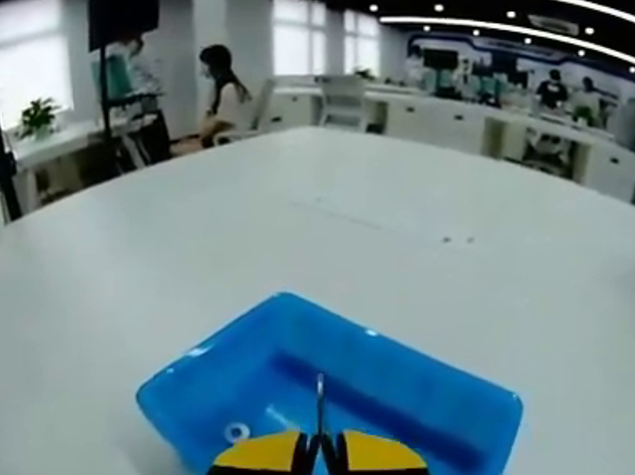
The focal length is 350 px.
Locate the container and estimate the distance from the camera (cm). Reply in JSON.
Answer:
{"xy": [414, 419], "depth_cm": 18.4}

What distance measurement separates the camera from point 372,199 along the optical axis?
1.743ft

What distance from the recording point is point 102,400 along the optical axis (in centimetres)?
19.5

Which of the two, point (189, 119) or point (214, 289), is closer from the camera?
point (214, 289)

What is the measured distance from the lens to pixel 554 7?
3452 mm

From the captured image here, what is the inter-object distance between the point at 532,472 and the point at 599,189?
2397mm

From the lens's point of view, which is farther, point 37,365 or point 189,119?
point 189,119

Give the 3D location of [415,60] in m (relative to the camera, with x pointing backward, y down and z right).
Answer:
(-5.494, -3.133, 1.712)

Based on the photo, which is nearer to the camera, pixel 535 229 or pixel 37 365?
pixel 37 365

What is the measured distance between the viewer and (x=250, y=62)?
3921 millimetres

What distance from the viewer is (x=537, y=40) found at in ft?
13.714

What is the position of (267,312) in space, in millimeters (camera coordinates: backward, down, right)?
(-218, 47, -32)

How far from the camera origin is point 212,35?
3583 mm

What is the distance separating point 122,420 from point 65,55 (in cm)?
461.7

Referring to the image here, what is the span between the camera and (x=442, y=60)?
185.68 inches

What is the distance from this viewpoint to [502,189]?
23.96 inches

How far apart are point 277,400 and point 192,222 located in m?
0.316

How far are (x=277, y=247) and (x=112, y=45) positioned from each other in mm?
1767
